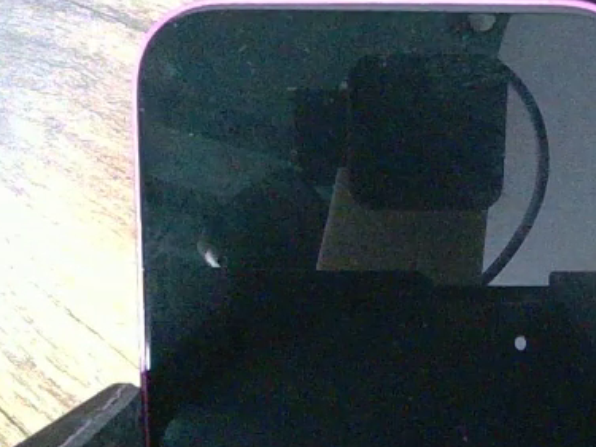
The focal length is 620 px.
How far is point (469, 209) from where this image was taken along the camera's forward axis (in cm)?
8.3

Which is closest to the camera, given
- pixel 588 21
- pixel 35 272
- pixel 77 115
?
pixel 588 21

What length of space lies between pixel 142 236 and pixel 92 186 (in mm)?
94

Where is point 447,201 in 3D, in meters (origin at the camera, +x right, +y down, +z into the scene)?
(0.021, -0.003, 0.083)

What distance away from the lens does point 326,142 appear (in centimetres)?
8.5

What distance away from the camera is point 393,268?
0.086 metres

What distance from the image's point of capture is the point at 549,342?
0.083 m

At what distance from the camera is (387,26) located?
0.268ft

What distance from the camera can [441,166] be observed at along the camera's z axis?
83mm

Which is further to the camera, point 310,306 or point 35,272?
point 35,272

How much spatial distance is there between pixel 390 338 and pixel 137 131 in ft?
0.148

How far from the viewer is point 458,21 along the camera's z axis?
8.1 cm

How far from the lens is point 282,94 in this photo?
0.084 metres

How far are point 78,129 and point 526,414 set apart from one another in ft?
0.462

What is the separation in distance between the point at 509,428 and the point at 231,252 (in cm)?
4.6

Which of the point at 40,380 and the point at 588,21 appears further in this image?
the point at 40,380

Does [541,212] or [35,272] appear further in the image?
[35,272]

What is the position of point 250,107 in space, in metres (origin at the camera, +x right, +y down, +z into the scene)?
(-0.006, -0.016, 0.085)

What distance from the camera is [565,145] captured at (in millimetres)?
81

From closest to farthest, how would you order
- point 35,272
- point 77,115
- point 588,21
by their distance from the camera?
1. point 588,21
2. point 77,115
3. point 35,272

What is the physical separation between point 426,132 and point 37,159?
0.472 ft

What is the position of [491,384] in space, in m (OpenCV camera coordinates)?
(0.027, 0.023, 0.085)

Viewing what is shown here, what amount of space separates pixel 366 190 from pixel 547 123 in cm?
2.6
